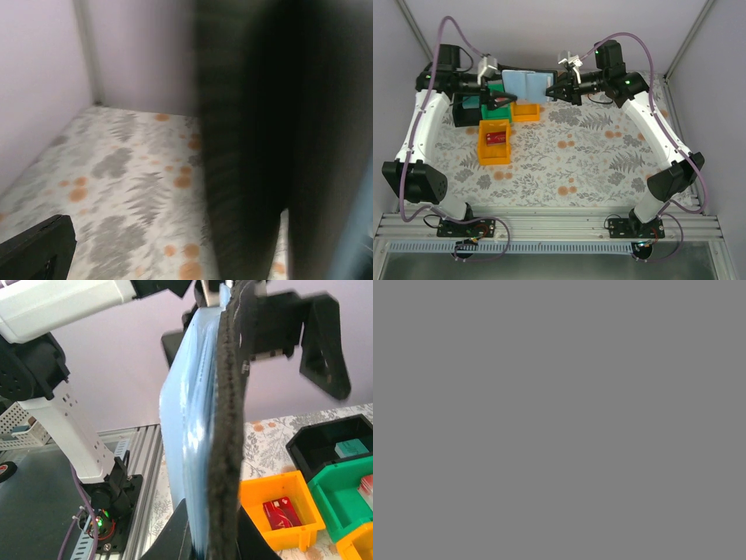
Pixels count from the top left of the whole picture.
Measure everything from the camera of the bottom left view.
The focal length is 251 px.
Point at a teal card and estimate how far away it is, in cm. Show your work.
Pixel: (350, 448)
Edges: (335, 451), (363, 445)
Span in the image = √((363 - 335)² + (451 - 445)²) = 29 px
Actual span ≈ 6.5 cm
Depth = focal length × actual span / span in the image = 251 × 6.5 / 29 = 56.3 cm
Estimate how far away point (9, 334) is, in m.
0.295
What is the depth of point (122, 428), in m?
0.840
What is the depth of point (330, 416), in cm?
69.5
